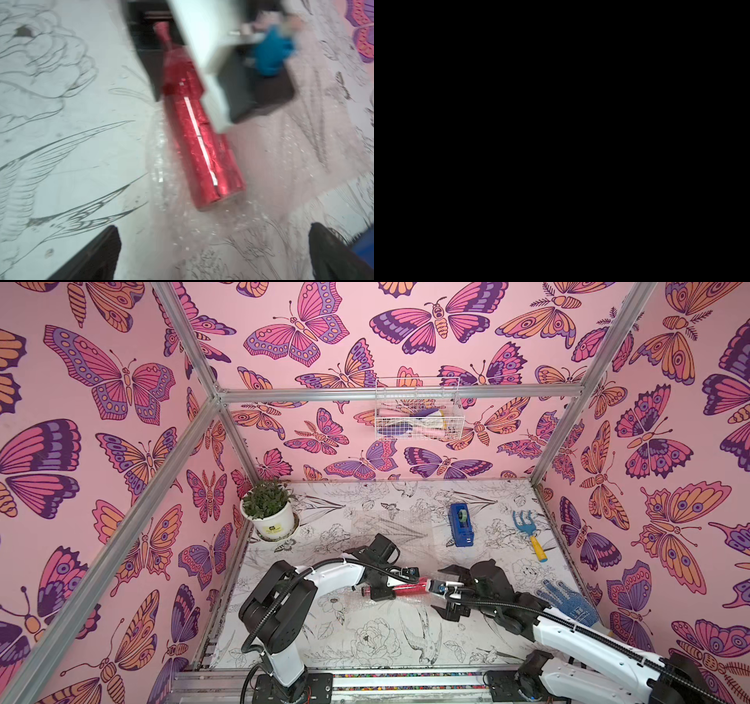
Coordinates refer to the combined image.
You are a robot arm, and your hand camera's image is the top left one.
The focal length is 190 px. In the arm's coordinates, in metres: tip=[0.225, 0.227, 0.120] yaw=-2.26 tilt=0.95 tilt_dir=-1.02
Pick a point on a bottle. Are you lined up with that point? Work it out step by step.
Bottle: pixel (204, 148)
Where the gripper would land, going straight down: (166, 226)
Gap right in the image: about 0.017 m
Gap up in the image: about 0.062 m
Image right, in the arm's axes = (cos(yaw), sin(yaw)) = (cos(-2.26), sin(-2.26)) = (-0.636, -0.772)
Image up, in the arm's axes = (-sin(yaw), cos(yaw)) = (0.772, -0.636)
Move = gap right * image right + gap up * image up = 0.017 * (-0.636, -0.772) + 0.062 * (0.772, -0.636) = (0.037, -0.053) m
New position = tip + move = (0.225, 0.227) + (0.037, -0.053) = (0.262, 0.174) m
Distance to move = sqrt(0.037^2 + (-0.053)^2) = 0.065 m
Lined up (within 0.02 m)? 0.065 >= 0.02, so no
